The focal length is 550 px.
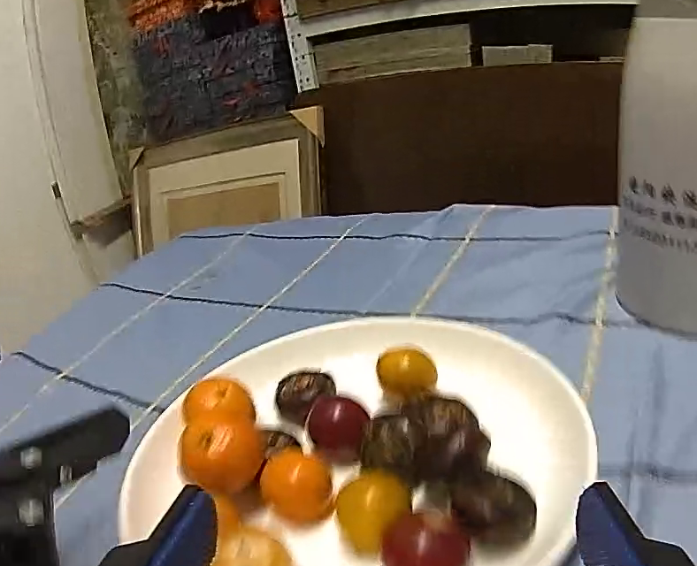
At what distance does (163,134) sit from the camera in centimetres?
161.7

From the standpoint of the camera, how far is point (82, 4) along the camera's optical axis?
1345mm

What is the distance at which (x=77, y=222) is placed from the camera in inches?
56.98

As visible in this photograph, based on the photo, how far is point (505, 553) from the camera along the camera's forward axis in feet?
0.716

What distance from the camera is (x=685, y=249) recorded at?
0.330m

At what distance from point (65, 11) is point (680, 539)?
1.746m

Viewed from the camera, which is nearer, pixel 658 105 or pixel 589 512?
pixel 589 512

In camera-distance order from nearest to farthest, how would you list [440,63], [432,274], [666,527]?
[666,527] < [432,274] < [440,63]

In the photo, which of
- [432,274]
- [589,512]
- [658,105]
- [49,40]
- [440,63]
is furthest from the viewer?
[49,40]

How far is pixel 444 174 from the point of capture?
1.213m

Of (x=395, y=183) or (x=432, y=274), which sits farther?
(x=395, y=183)

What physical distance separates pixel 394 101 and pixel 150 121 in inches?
33.14

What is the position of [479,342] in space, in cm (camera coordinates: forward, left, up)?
(34.5, -8.5, -3.8)

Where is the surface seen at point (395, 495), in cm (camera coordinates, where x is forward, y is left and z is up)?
(23.4, -2.1, -9.6)

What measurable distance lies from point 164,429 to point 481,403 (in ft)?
0.649

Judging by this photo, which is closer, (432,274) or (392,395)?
(392,395)

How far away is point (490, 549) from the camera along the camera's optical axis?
22.3 cm

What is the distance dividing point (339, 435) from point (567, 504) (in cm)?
12.7

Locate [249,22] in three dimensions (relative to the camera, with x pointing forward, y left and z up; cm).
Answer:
(152.0, 31.2, 80.1)

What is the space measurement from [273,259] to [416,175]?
0.681m

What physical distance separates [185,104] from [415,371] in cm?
145.9

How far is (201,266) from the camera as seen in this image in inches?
26.69

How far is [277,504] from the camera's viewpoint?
10.11 inches
